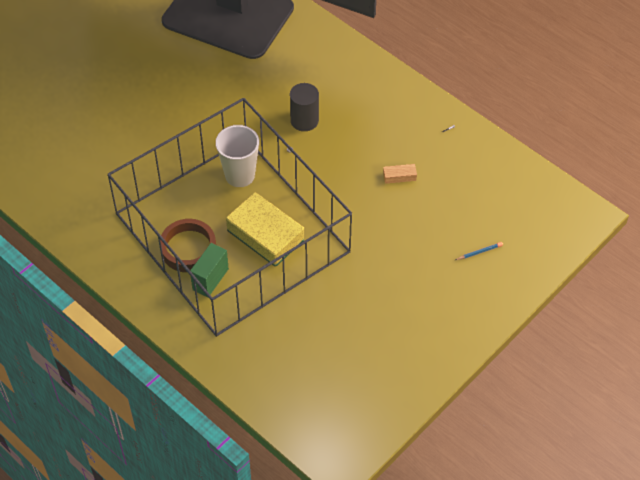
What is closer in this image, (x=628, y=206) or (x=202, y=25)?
(x=202, y=25)

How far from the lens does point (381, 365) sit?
6.929 feet

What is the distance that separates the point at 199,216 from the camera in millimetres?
2276

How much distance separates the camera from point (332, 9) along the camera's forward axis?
11.475 ft

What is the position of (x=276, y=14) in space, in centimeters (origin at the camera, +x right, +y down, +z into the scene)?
(-8.4, -43.4, 253.3)

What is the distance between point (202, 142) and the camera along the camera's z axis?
228.8 cm

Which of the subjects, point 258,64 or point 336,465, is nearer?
point 336,465

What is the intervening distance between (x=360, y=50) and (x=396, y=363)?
2.220 ft

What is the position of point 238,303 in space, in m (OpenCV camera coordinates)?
(-0.131, 0.102, 2.108)

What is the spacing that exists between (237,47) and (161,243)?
1.544ft

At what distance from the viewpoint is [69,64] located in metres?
2.47

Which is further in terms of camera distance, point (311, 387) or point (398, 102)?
point (398, 102)

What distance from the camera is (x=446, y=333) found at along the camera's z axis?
84.48 inches

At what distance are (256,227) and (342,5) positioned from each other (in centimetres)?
45.6

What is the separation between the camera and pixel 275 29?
2.51 metres

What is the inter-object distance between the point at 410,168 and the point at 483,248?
20.1cm

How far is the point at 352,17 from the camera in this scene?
3.48m
